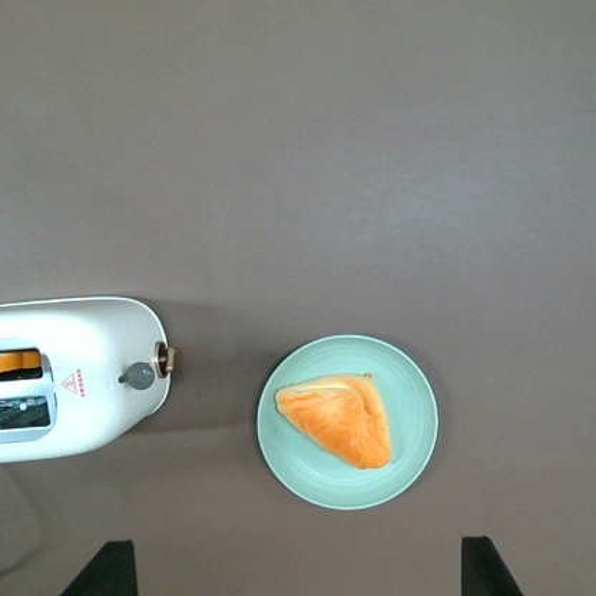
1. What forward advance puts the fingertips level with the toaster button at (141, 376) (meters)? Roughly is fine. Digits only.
0.33
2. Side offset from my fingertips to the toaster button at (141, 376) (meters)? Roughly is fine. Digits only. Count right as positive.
-0.16
